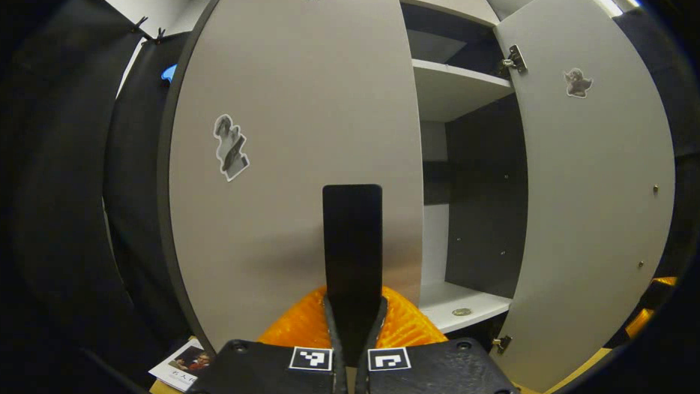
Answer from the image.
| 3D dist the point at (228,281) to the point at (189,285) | 5.1 cm. |
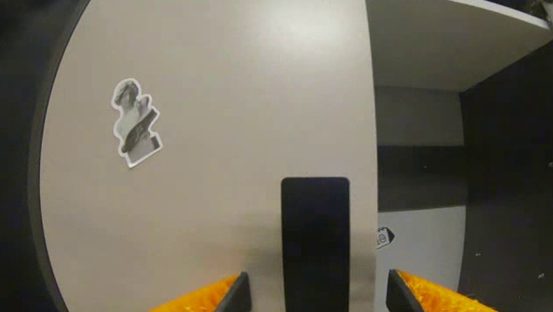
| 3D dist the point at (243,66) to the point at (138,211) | 11.5 cm. |
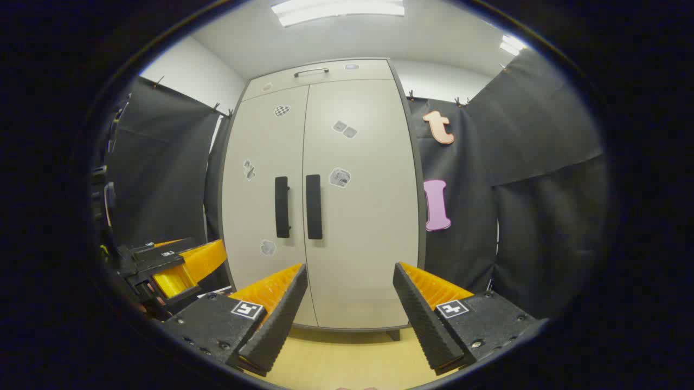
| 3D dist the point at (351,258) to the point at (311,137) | 33.1 cm. |
